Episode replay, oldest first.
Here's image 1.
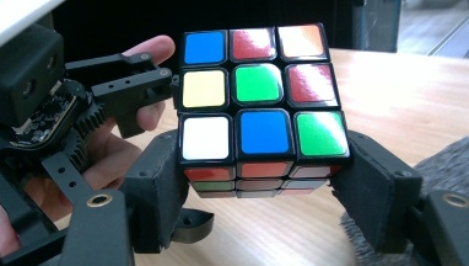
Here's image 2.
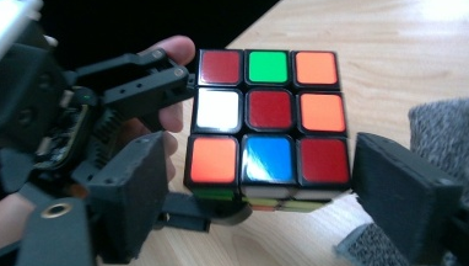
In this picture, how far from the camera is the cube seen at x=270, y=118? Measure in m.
0.106

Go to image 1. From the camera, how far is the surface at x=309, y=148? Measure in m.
0.081

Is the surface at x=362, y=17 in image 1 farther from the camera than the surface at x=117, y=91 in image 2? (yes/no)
yes

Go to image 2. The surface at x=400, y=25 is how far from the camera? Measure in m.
0.306

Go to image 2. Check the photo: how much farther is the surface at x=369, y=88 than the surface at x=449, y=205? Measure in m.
0.201

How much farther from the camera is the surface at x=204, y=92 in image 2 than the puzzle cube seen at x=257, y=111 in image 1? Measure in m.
0.026

